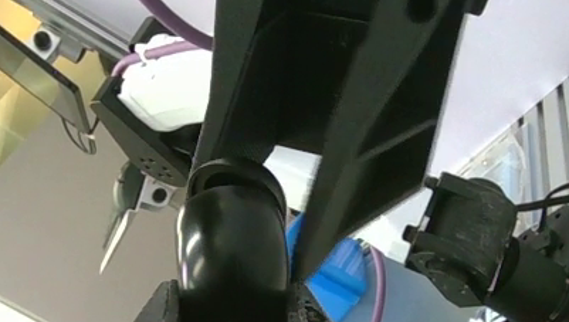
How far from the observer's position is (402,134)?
18.4 cm

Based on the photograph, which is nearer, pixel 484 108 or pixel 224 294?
pixel 224 294

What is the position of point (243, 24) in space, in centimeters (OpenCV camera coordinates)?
(-1.2, -3.7, 17.2)

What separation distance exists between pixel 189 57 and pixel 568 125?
0.440m

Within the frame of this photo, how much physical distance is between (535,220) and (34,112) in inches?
122.08

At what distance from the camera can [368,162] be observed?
0.594 ft

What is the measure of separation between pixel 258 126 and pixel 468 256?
1.078 feet

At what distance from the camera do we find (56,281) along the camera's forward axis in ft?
7.205

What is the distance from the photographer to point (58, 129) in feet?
8.299

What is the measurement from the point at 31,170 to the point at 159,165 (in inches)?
81.53

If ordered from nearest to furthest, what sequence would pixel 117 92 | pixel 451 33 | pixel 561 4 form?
pixel 451 33, pixel 117 92, pixel 561 4

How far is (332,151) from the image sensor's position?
16.0cm

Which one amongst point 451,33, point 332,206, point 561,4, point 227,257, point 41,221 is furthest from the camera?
point 41,221

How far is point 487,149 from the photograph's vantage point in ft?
2.684

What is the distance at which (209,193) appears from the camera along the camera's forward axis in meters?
0.129

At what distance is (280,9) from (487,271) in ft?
1.151

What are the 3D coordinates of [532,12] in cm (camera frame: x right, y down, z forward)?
(26.3, -15.7, 69.2)

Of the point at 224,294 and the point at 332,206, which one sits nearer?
the point at 224,294

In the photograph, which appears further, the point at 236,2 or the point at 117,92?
the point at 117,92

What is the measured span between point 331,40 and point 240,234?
0.323 ft

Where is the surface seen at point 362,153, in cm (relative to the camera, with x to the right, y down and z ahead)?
(2.0, -0.2, 16.6)

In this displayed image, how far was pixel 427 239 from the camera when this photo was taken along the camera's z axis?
1.567 feet

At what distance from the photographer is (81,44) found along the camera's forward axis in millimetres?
834
